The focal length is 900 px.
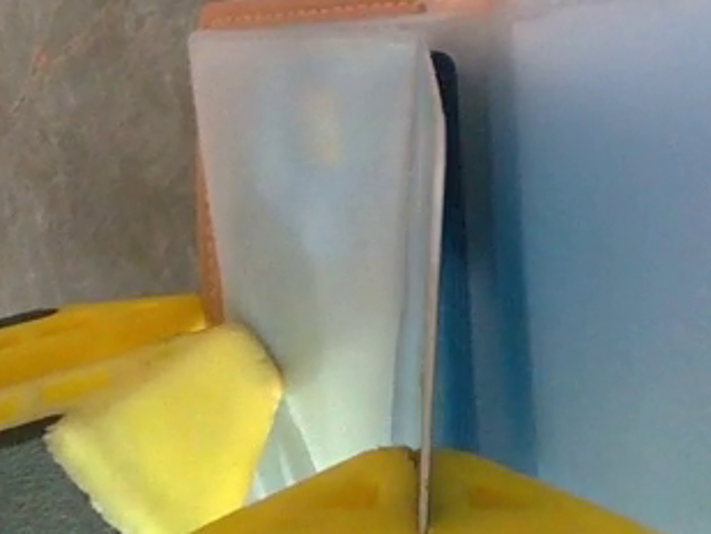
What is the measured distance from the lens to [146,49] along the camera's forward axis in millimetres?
190

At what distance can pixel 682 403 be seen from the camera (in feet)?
0.294

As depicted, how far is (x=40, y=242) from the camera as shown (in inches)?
10.01

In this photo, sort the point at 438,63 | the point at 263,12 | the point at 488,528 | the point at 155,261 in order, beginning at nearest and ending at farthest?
the point at 488,528, the point at 438,63, the point at 263,12, the point at 155,261

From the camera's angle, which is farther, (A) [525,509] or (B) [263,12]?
(B) [263,12]

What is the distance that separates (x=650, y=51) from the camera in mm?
85

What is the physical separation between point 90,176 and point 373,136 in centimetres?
12.1

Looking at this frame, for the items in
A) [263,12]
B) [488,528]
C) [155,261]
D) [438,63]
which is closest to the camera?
[488,528]

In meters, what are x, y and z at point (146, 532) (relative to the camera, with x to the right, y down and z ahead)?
(-0.028, 0.035, 0.127)

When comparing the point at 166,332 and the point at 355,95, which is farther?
the point at 166,332

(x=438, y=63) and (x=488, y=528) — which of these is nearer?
(x=488, y=528)

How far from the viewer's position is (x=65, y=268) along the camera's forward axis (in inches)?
9.57

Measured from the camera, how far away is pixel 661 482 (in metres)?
0.094

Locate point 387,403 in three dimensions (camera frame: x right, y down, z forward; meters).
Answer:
(0.005, 0.019, 0.127)

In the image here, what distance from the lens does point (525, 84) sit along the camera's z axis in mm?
99

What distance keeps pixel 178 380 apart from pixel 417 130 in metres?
0.053

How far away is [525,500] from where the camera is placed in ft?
0.265

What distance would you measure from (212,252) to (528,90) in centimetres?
8.0

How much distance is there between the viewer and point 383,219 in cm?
12.1

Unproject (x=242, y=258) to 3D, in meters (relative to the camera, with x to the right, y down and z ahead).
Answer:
(-0.018, -0.002, 0.152)

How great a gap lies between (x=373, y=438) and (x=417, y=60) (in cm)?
5.5

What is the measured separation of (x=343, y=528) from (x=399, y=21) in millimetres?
68
